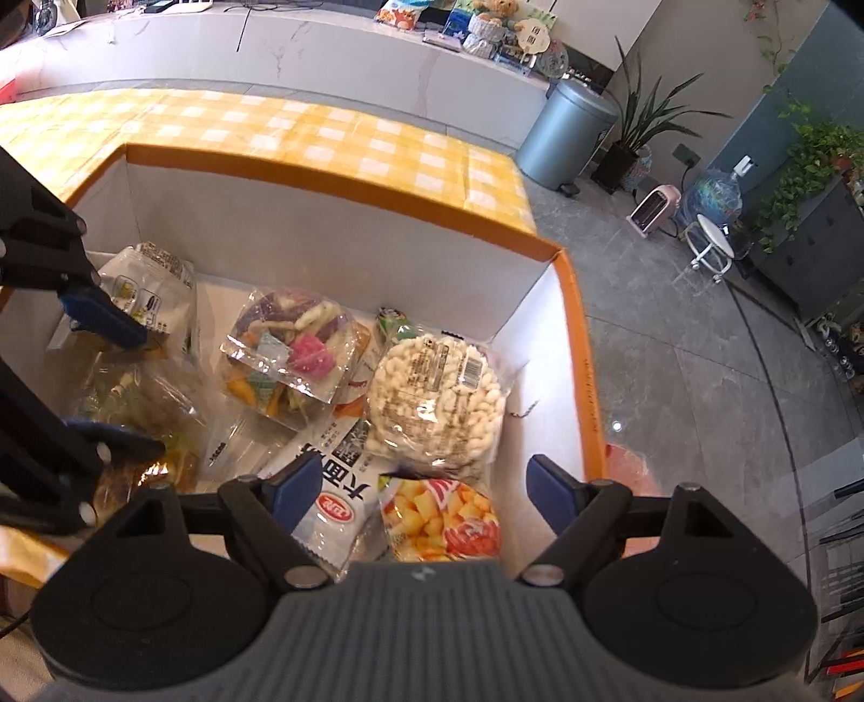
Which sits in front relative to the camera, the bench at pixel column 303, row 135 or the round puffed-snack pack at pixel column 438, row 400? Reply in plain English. Depth-wise, of the bench at pixel column 303, row 135 and the round puffed-snack pack at pixel column 438, row 400, the nearer is the round puffed-snack pack.
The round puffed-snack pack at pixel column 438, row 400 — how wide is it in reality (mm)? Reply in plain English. Measured across, the round puffed-snack pack at pixel column 438, row 400 comes to 81 mm.
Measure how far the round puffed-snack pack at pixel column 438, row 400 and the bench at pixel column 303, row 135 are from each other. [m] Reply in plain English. In the real scene, the round puffed-snack pack at pixel column 438, row 400 and the bench at pixel column 303, row 135 are separated by 0.369 m, point to point.
